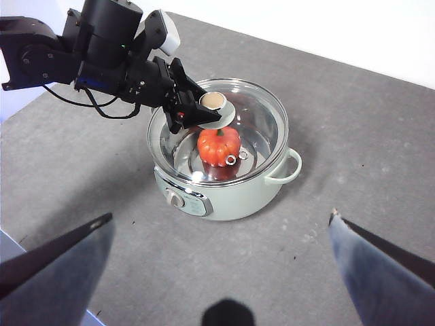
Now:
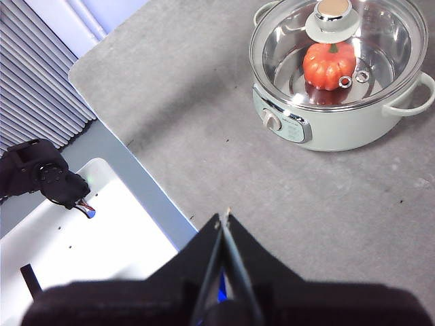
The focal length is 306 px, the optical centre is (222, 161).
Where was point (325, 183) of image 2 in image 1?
[230, 251]
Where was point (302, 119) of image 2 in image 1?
[201, 195]
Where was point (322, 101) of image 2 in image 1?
[218, 177]
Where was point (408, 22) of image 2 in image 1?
[271, 108]
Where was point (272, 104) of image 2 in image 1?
[173, 184]
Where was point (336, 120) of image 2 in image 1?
[231, 192]
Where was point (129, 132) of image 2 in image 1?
[22, 227]
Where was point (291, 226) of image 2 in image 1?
[204, 301]
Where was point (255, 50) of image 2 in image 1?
[152, 137]
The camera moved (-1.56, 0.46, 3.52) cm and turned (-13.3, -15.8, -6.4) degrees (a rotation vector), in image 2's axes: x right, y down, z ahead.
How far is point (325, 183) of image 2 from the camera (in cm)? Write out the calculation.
Match in image 1: (230, 251)
Lens distortion: small
Corrected for the turn = (230, 251) rotated by (13.3, 15.8, 6.4) degrees = (309, 184)
Parallax in x = 309 - 325 = -16 px
Pixels from centre = 309 - 222 = 87 px
Depth = (focal length * move right - pixels from centre * move ahead) / parallax = (306 * (-1.56) - 87 * 3.52) / (-16) = (-477.36 - 306.24) / (-16) = -783.6 / (-16) = 49.0 cm
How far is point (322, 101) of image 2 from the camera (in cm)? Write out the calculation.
Match in image 1: (218, 177)
Lens distortion: small
Corrected for the turn = (218, 177) rotated by (13.3, 15.8, 6.4) degrees = (307, 109)
Parallax in x = 307 - 322 = -15 px
Pixels from centre = 307 - 222 = 85 px
Depth = (focal length * move right - pixels from centre * move ahead) / parallax = (306 * (-1.56) - 85 * 3.52) / (-15) = (-477.36 - 299.2) / (-15) = -776.56 / (-15) = 51.8 cm
